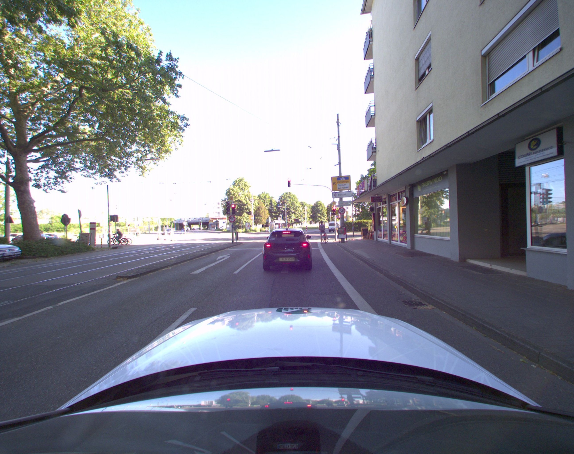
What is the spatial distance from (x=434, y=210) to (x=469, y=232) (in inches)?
115

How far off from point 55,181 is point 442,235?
93.0 feet

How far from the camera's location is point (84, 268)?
8.41 meters

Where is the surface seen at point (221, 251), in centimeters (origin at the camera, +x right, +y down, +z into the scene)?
(-422, 155, 1310)

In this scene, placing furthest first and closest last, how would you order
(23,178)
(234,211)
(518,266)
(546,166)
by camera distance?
1. (234,211)
2. (23,178)
3. (518,266)
4. (546,166)

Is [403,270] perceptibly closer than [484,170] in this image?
Yes

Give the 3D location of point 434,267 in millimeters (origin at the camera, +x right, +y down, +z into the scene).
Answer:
(4320, 1227, 6479)

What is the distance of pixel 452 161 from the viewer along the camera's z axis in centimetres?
676

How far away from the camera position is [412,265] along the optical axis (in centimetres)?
679

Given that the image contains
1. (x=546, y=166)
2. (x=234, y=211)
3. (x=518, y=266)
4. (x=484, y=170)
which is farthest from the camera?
(x=234, y=211)

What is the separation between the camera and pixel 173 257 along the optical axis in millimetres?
11187

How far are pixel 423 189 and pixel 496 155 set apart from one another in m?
2.70

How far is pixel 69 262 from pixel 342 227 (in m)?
34.3

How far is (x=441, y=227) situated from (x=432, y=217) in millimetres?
854

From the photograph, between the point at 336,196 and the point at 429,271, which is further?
the point at 336,196

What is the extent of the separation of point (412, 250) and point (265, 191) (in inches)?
2767

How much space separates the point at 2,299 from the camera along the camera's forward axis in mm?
4695

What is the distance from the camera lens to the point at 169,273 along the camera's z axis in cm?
721

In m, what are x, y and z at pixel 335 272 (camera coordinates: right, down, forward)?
(1.46, 1.50, 7.04)

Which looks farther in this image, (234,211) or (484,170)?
(234,211)

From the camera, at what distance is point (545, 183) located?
14.9 ft

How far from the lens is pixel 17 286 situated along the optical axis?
19.2ft

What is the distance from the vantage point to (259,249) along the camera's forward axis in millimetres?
13842
